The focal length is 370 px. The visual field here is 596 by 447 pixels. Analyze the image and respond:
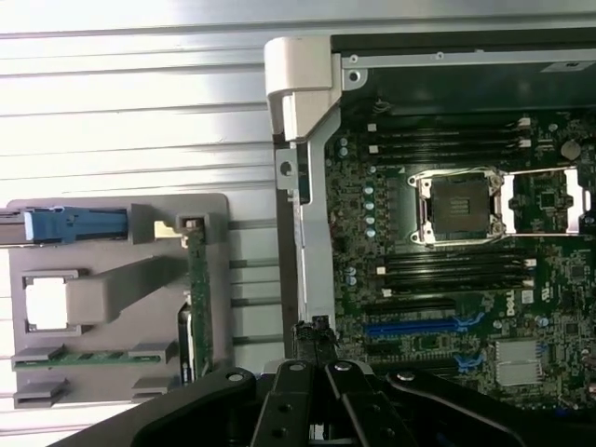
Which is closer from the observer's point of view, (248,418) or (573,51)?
(248,418)

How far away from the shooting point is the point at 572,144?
359mm

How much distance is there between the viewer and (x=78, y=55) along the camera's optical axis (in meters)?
0.365

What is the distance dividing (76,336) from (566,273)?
0.501 meters

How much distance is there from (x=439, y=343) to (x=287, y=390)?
318 mm

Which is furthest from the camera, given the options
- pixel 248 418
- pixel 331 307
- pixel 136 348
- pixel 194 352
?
pixel 136 348

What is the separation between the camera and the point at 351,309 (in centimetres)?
36.2

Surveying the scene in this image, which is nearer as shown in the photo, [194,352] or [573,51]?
[573,51]

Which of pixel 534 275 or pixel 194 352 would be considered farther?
pixel 534 275

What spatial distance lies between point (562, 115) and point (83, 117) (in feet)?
1.579

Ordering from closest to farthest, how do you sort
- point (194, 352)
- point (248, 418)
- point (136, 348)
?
point (248, 418)
point (194, 352)
point (136, 348)

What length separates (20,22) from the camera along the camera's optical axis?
0.364 meters

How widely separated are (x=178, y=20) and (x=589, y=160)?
1.435 feet

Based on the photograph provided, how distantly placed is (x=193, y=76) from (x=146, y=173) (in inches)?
4.27

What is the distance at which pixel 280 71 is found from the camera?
206 millimetres

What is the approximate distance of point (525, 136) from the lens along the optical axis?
349 millimetres

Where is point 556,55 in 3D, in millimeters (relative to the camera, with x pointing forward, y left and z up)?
(210, -150, 100)

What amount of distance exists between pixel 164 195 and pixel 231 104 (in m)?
0.113

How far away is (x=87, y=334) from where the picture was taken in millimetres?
367

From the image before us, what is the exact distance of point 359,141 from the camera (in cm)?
35.4

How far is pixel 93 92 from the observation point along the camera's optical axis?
36.7cm

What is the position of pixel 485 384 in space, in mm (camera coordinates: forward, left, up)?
(369, -192, -159)

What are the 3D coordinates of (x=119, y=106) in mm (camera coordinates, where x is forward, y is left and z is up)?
(368, 179, 123)
